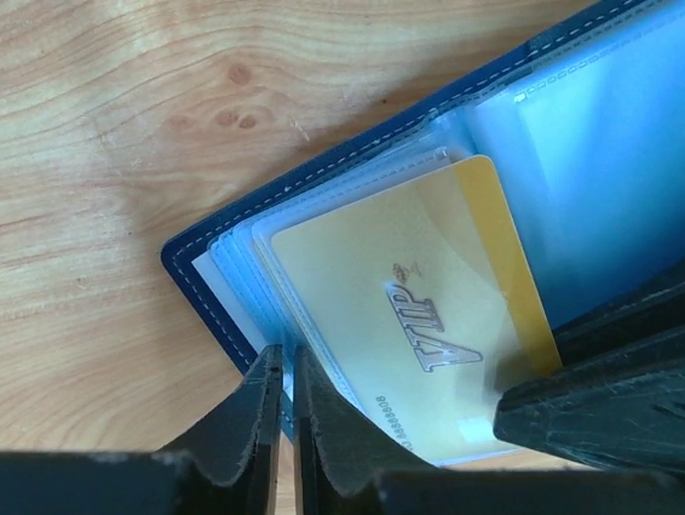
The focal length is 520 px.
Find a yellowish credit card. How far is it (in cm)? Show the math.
Position in the image: (408, 273)
Edge pixels: (330, 359), (536, 287)
Size in pixels = sqrt((536 - 330)^2 + (359 - 287)^2) = 218 px
True size ≈ 5.5 cm
Depth = focal length * true size / size in pixels = 520 * 5.5 / 218 = 13.1 cm
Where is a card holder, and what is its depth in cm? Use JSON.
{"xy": [629, 115], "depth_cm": 11.9}
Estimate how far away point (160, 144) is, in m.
0.129
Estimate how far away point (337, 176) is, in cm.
13.0
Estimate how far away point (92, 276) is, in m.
0.138
